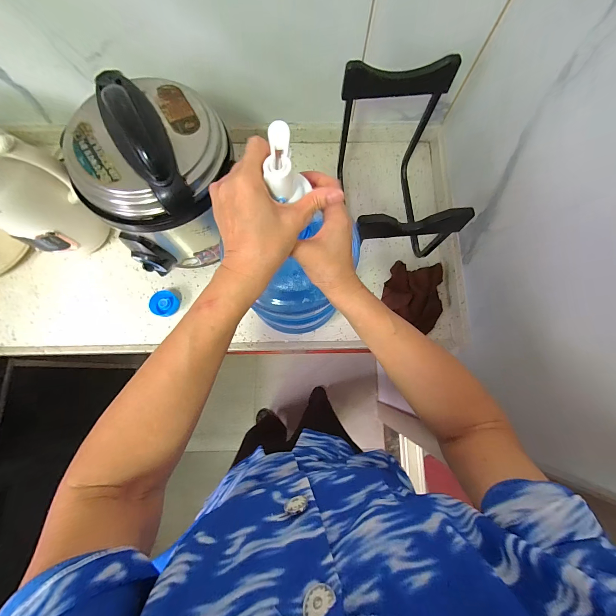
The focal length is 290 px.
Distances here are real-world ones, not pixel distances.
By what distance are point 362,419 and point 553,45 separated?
1308 mm

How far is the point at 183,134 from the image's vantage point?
449 mm

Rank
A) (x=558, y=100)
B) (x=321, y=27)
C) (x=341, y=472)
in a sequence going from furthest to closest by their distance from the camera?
(x=321, y=27)
(x=558, y=100)
(x=341, y=472)

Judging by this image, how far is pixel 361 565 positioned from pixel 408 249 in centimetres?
61.4

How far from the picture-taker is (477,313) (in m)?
0.564

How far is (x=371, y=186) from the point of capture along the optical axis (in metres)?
0.726

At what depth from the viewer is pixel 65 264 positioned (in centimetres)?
67.6

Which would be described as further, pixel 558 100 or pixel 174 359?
pixel 558 100

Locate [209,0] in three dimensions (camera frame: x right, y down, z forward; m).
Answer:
(-0.188, -0.590, 0.546)

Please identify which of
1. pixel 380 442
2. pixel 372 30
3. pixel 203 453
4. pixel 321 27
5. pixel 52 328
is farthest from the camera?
pixel 380 442

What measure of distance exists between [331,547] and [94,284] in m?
0.727

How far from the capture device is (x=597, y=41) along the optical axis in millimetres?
331

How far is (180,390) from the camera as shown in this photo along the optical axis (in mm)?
252

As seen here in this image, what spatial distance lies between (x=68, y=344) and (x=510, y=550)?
803 mm

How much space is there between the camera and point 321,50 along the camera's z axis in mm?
602

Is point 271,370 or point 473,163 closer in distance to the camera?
point 473,163

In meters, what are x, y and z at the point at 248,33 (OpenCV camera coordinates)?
(-0.123, -0.571, 0.592)

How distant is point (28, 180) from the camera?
487 mm

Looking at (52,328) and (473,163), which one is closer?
(473,163)

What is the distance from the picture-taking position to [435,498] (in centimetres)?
25.4

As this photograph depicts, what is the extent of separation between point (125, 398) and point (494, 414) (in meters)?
0.369

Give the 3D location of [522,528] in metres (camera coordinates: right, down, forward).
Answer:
(0.158, 0.162, 0.212)

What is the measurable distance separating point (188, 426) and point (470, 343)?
539 millimetres
